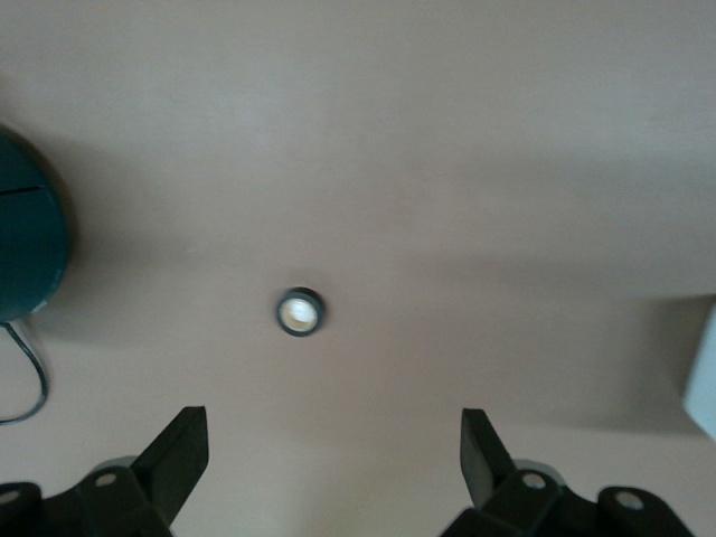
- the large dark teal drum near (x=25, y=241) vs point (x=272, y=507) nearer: The large dark teal drum near (x=25, y=241).
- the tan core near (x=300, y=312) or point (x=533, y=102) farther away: The tan core near (x=300, y=312).
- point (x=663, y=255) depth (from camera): 43.2 centimetres.
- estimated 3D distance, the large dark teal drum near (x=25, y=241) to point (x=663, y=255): 63.5 centimetres.
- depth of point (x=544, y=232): 43.7 centimetres.
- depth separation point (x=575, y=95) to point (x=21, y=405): 17.3 centimetres.
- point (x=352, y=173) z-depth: 43.9 centimetres.
